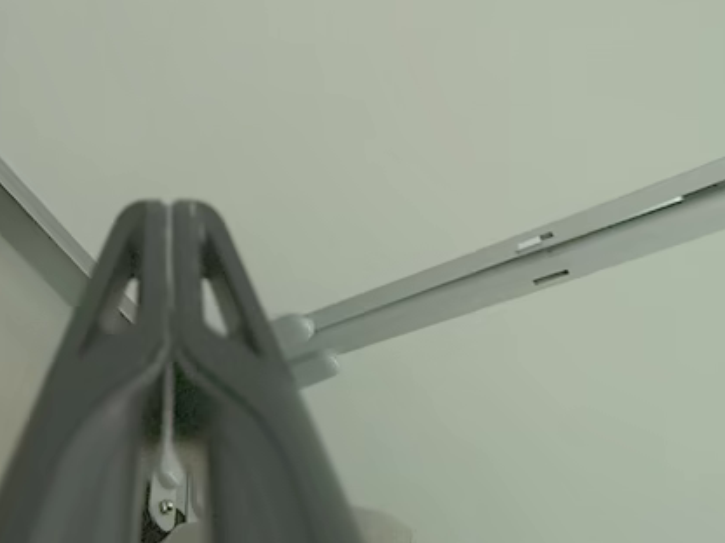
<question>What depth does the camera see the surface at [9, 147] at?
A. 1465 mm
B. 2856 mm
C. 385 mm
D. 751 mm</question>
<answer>D</answer>
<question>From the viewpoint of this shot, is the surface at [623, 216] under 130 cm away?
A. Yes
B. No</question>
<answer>A</answer>
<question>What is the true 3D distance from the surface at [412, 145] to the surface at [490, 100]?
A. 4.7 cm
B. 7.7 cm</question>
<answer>B</answer>
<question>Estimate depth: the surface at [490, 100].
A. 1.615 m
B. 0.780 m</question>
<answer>B</answer>
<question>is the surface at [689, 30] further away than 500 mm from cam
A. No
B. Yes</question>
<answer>B</answer>
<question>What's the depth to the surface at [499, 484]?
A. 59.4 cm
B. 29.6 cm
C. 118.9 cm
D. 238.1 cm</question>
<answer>C</answer>
